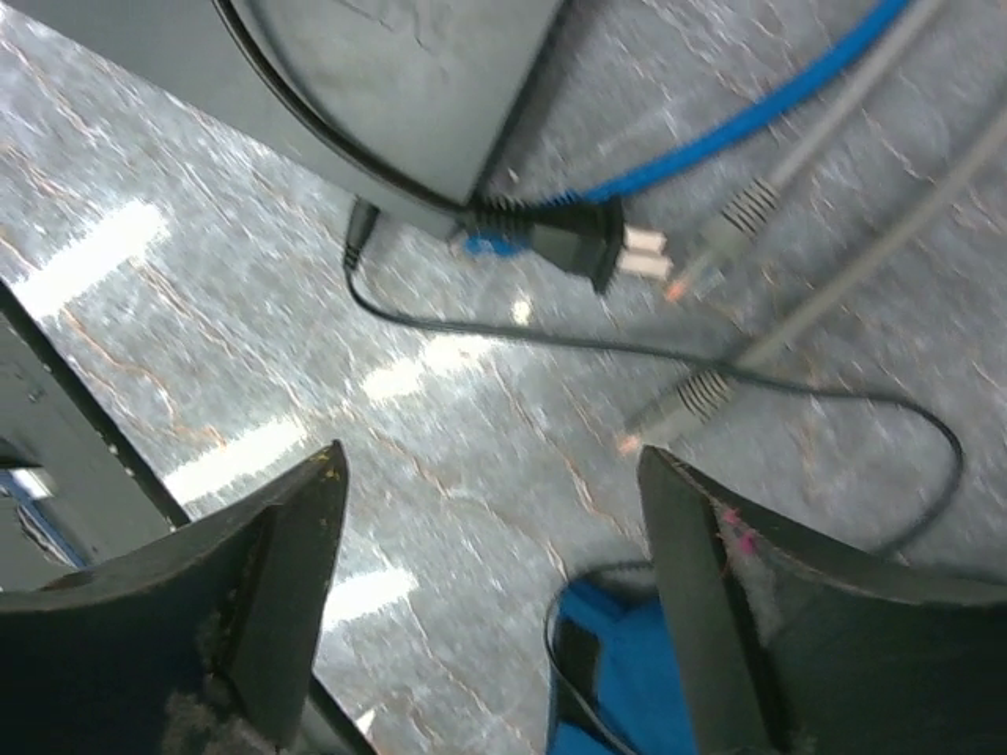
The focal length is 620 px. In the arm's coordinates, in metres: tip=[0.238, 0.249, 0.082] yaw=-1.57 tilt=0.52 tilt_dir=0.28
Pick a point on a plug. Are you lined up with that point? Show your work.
Plug: at (586, 239)
Where the gripper would land: (526, 365)
Offset right in the image ≈ 0.019 m
Offset up in the image ≈ 0.048 m
Image right, in the arm's axes = (cos(yaw), sin(yaw)) = (cos(-1.57), sin(-1.57)) = (0.001, -1.000)
Image up, in the arm's axes = (-sin(yaw), cos(yaw)) = (1.000, 0.001)
Move = offset right × image right + offset up × image up = 0.019 × (0.001, -1.000) + 0.048 × (1.000, 0.001) = (0.048, -0.019) m
Target = tip + move = (0.238, 0.249) + (0.048, -0.019) = (0.286, 0.230) m
Length of the move = √(0.048² + (-0.019)²) = 0.052 m
Lined up (within 0.02 m)? 0.052 ≥ 0.02, so no
